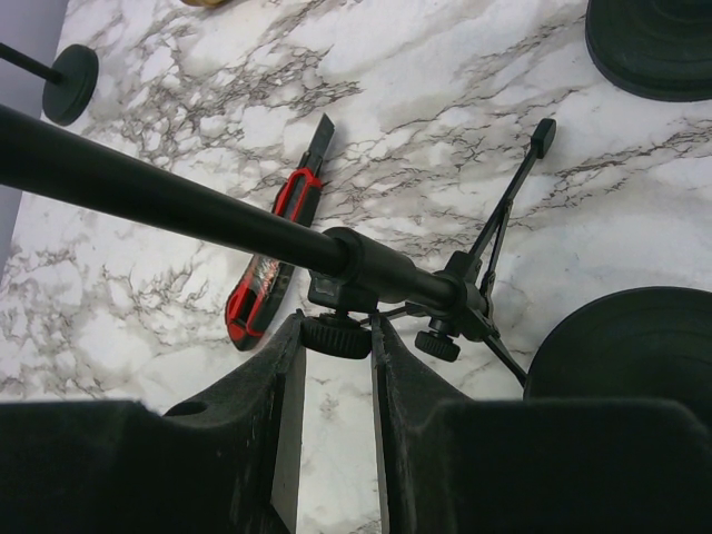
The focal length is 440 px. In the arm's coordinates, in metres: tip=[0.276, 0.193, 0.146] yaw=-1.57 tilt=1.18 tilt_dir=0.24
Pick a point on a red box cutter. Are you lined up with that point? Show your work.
Red box cutter: at (256, 297)
Where the gripper would land if lowered vertically: (426, 342)
Offset right in the picture ≈ -0.150 m
Offset up in the picture ≈ 0.044 m
Picture right, in the arm's axes = (cos(yaw), sin(yaw)) = (cos(-1.57), sin(-1.57)) = (0.001, -1.000)
Picture up, in the arm's axes = (-sin(yaw), cos(yaw)) = (1.000, 0.001)
Move = offset right × picture right + offset up × picture up = -0.150 × (0.001, -1.000) + 0.044 × (1.000, 0.001) = (0.044, 0.150) m
Goal = tip + move = (0.276, 0.193) + (0.044, 0.150) = (0.320, 0.343) m
Length of the move = √(0.044² + 0.150²) = 0.156 m
Lined up (within 0.02 m)? 0.156 ≥ 0.02, so no
